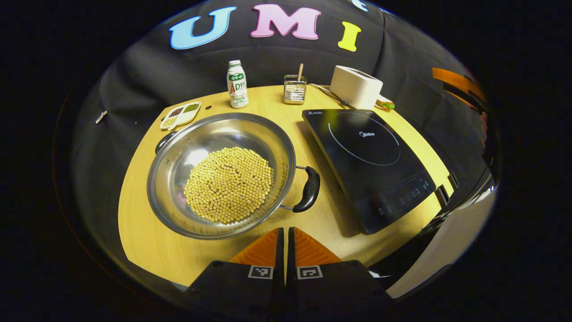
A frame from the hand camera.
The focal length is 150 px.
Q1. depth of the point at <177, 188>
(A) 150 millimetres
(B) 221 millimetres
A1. B

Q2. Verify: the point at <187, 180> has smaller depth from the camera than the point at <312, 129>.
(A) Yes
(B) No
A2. A

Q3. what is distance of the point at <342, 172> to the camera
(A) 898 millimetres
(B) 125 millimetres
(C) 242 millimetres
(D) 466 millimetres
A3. C

